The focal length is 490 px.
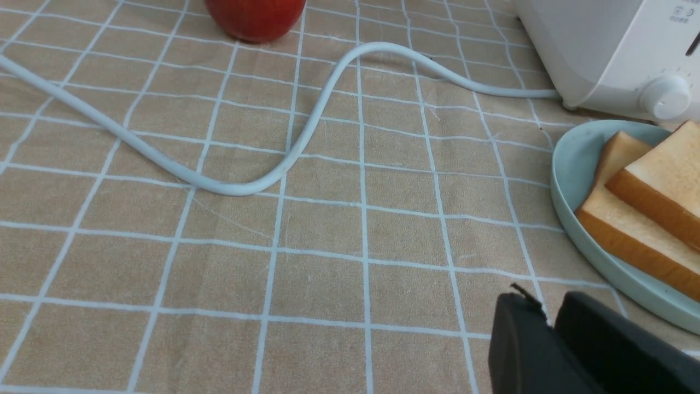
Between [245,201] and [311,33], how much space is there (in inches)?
7.89

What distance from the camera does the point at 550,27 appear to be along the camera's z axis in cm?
42.7

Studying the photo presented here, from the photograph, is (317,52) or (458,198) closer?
(458,198)

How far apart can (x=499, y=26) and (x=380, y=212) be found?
1.022 feet

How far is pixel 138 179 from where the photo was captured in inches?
10.26

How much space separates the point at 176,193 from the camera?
25.8cm

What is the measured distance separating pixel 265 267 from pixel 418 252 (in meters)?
0.083

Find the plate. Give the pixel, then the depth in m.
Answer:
(569,175), 0.328 m

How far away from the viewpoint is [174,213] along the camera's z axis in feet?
0.816

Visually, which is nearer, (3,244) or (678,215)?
(3,244)

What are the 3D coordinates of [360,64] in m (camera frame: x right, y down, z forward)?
(0.005, -0.109, 0.387)

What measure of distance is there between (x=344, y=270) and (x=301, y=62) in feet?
0.630

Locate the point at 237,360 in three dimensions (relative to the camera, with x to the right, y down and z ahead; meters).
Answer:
(-0.048, 0.064, 0.202)

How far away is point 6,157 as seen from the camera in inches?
9.97

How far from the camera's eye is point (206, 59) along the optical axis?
350 millimetres

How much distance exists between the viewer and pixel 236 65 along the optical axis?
352 millimetres

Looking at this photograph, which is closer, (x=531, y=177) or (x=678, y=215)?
(x=678, y=215)

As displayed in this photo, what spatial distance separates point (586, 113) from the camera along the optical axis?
0.395 meters
